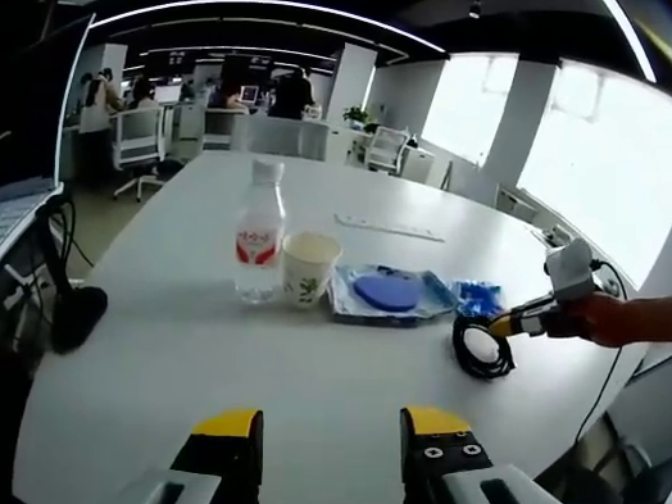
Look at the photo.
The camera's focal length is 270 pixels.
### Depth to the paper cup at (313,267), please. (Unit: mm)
About 301 millimeters

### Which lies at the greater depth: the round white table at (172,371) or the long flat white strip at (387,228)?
The long flat white strip

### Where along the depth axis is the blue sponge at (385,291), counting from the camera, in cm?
About 39 centimeters

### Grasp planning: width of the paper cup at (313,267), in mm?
About 60 millimeters

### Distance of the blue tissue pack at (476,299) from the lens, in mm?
About 448 millimeters

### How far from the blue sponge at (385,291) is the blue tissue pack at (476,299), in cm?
About 19 centimeters

